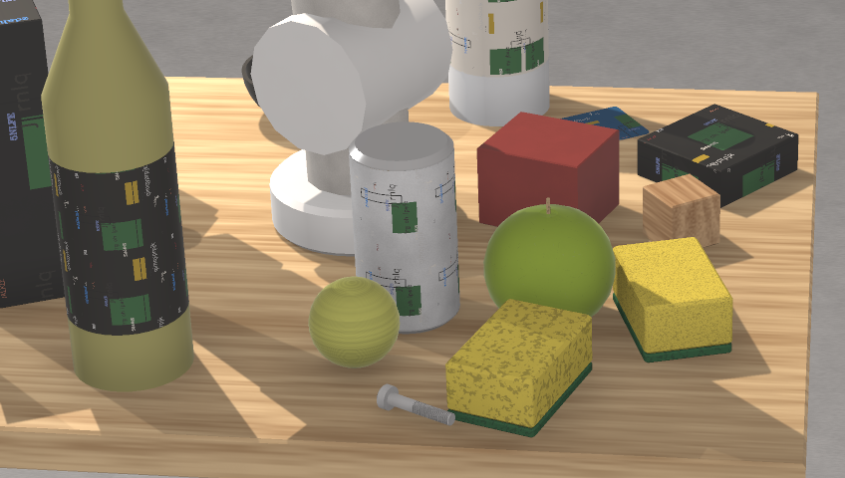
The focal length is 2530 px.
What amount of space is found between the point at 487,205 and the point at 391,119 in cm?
9.5

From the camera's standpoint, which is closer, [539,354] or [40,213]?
[539,354]

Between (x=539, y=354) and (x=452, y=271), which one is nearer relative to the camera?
(x=539, y=354)

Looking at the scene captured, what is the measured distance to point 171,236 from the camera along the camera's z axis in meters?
1.537

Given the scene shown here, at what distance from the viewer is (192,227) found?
1760 mm

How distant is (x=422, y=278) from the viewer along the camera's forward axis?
5.224ft

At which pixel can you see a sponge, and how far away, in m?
(519, 367), 1.492 m

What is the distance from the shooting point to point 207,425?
4.998 feet

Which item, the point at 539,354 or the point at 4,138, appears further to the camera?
the point at 4,138

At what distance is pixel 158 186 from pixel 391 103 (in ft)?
0.726

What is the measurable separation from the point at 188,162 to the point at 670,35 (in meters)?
1.875

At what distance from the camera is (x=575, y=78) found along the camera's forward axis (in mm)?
3516

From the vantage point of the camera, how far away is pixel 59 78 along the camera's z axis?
148.7 cm

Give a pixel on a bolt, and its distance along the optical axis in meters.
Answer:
[394,399], 1.522 meters

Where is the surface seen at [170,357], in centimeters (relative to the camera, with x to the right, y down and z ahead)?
(-15.5, 7.3, 156.5)

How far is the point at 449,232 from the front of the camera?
1594mm

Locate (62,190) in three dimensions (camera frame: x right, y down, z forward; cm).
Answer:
(-21.5, -2.9, 151.3)

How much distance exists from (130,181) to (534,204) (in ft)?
1.085

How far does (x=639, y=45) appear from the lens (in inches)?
142.13
